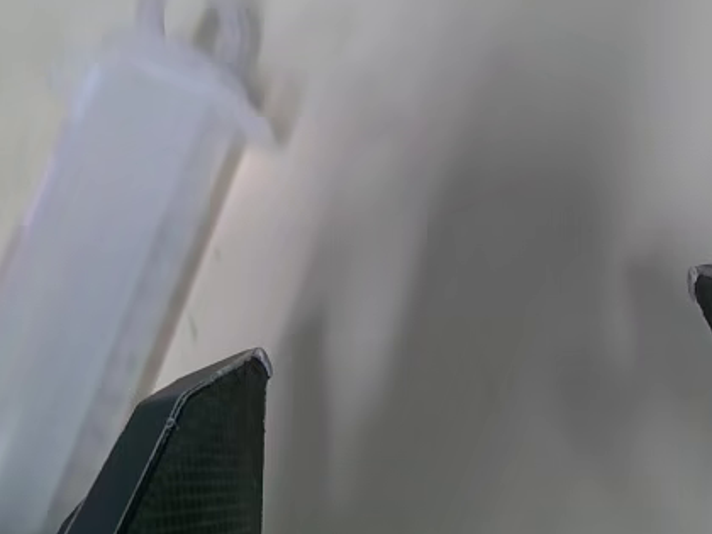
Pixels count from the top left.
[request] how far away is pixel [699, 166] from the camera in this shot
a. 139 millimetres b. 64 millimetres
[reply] a
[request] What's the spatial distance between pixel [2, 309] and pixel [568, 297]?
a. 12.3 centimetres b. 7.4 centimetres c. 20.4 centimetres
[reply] a
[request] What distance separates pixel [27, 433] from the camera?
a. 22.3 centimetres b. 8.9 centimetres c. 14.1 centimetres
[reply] c
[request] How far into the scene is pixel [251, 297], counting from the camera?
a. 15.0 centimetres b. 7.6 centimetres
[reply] a
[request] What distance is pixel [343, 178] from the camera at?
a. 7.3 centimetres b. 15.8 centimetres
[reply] b
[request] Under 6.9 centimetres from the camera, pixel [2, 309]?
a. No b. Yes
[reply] a
